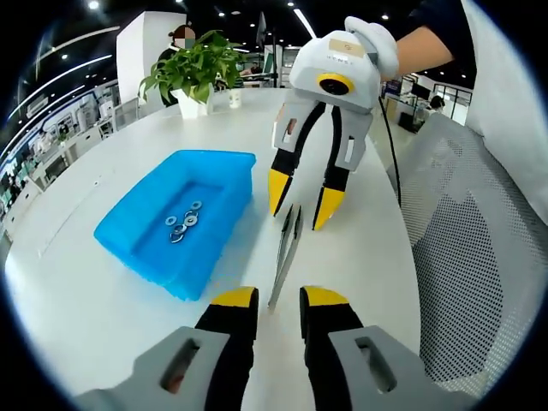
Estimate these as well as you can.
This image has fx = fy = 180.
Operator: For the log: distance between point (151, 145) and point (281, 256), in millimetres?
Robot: 462 mm.
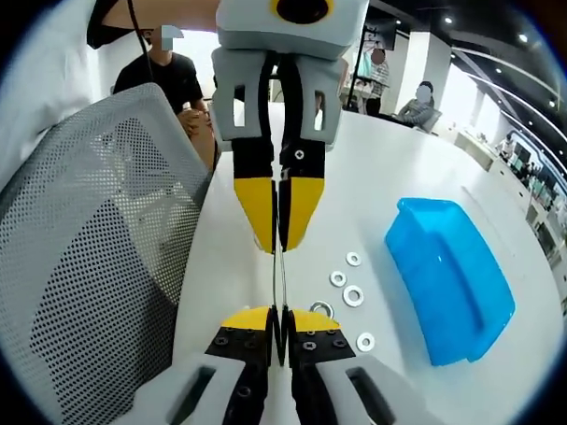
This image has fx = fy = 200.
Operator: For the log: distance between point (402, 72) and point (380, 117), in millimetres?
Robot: 2390 mm.
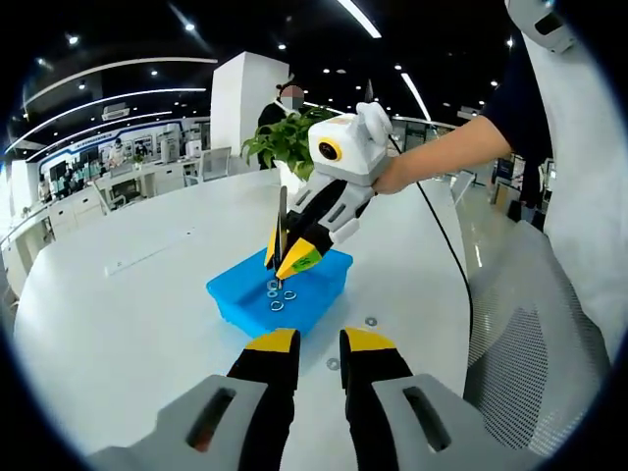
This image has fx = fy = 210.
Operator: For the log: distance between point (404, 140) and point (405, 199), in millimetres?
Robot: 5303 mm.
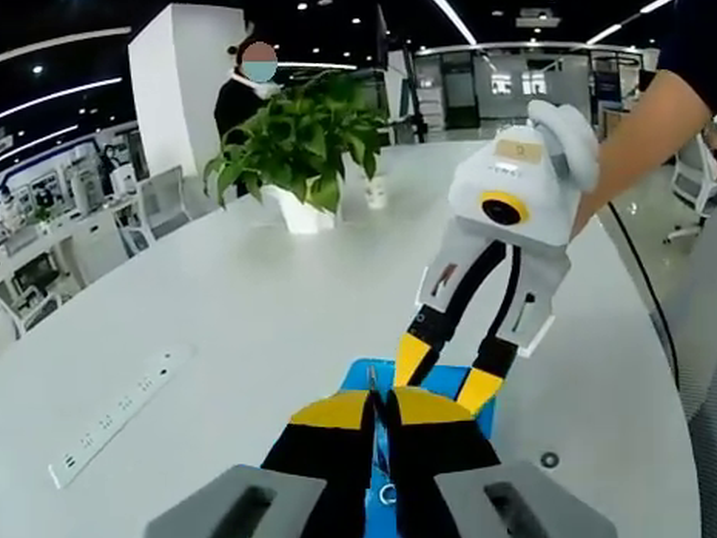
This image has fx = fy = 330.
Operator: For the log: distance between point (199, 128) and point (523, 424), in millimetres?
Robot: 3289 mm.
